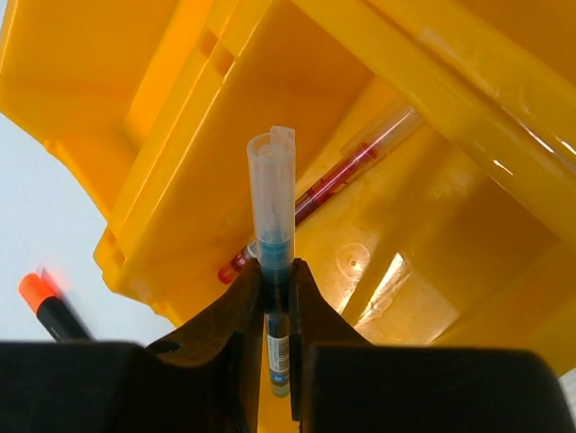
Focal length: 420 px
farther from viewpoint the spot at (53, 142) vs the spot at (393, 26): the spot at (53, 142)
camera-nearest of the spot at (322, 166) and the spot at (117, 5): the spot at (322, 166)
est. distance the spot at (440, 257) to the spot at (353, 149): 6 cm
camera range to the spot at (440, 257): 17 cm
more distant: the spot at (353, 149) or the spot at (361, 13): the spot at (353, 149)
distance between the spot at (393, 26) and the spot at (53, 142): 21 cm
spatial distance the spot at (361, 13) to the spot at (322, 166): 9 cm
